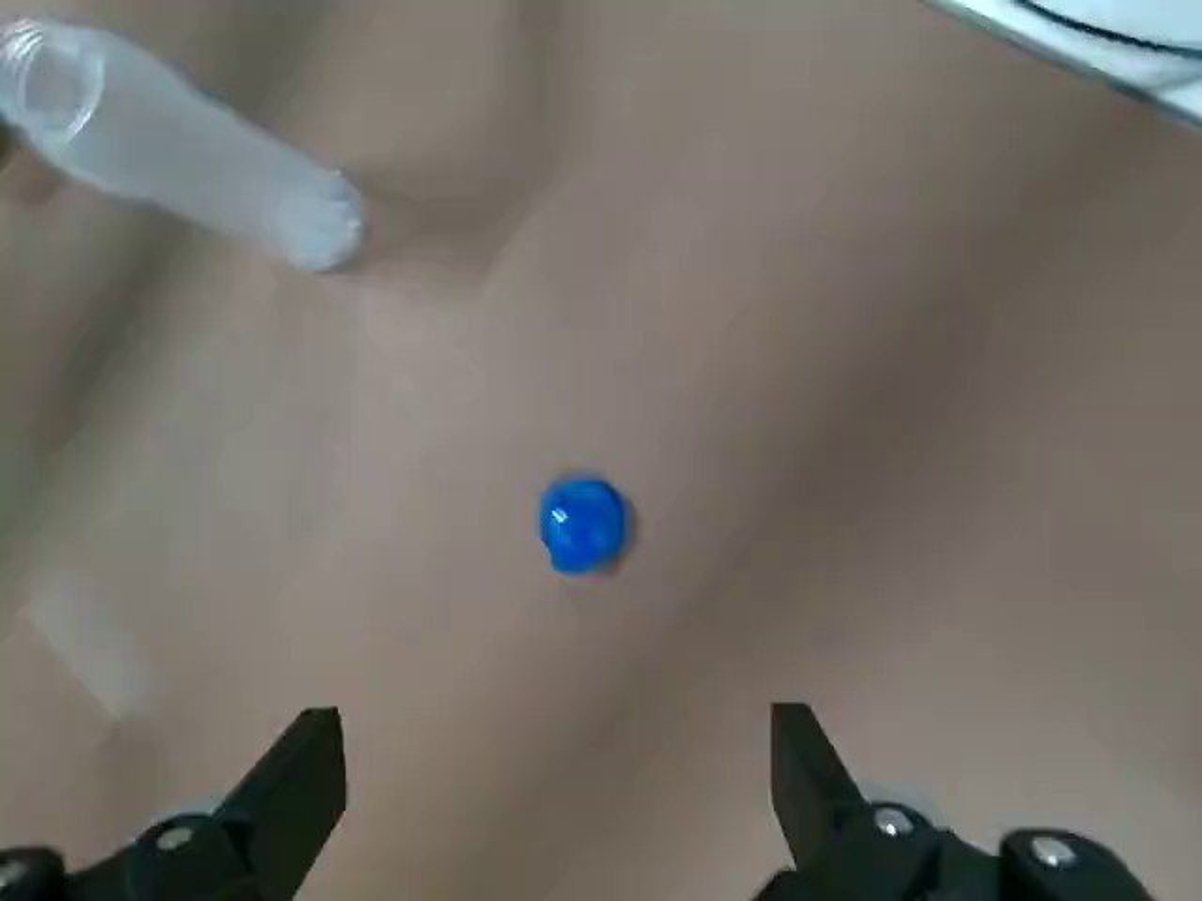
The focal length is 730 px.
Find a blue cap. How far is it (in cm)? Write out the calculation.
Pixel: (585, 522)
Edges: (587, 473), (587, 575)
Size in pixels = 575 - 473 = 102 px
True size: about 7.1 cm
Distance = focal length * true size / size in pixels = 730 * 7.1 / 102 = 50.8 cm
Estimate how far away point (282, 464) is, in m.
0.620
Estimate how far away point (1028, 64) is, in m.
0.450
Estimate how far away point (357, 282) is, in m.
0.603
